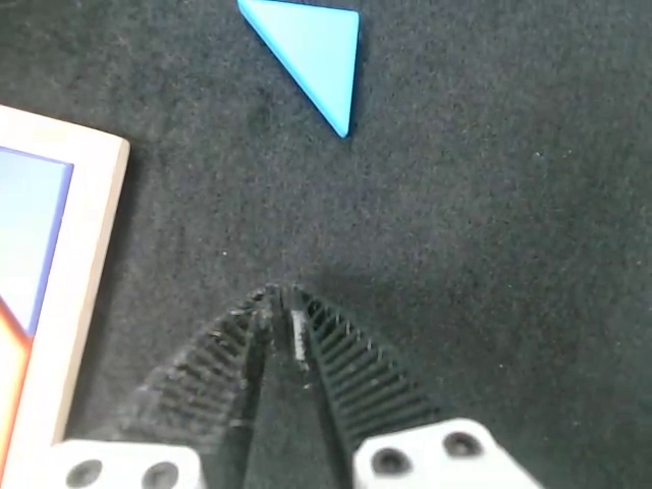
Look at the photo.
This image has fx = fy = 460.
**Question:** what depth is the light blue triangle seen at column 309, row 55 at
(A) 0.134 m
(B) 0.087 m
(C) 0.207 m
**Answer:** (A) 0.134 m

**Question:** what's the real distance pixel column 163, row 227 to pixel column 651, row 289
(A) 0.159 m
(B) 0.274 m
**Answer:** (A) 0.159 m

**Question:** Depth reading at pixel column 40, row 307?
(A) 0.130 m
(B) 0.272 m
(C) 0.570 m
**Answer:** (A) 0.130 m

